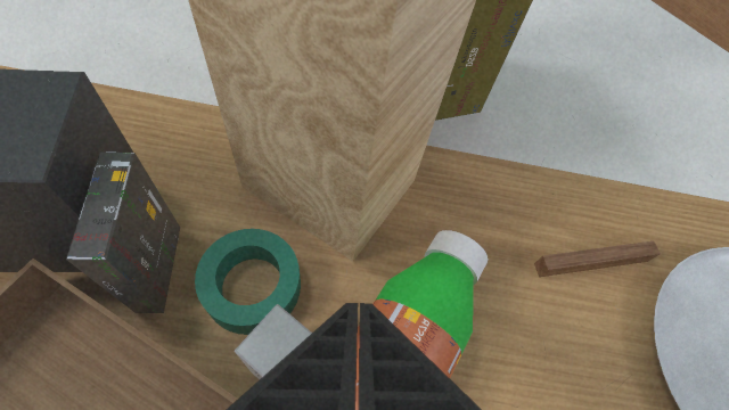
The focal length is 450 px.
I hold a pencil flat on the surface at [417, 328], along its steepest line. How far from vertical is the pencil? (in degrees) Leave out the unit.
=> 89
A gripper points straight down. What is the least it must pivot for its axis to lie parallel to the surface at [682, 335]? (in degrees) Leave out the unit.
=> 90
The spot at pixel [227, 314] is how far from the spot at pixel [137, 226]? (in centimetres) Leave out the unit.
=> 5.9
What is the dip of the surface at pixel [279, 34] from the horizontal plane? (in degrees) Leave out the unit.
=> 90
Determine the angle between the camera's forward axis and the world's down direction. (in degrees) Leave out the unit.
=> 29
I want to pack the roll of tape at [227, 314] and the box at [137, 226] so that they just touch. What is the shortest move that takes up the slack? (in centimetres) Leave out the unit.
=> 1.8
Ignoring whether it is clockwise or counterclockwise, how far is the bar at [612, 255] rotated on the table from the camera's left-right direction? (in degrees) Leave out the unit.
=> 10
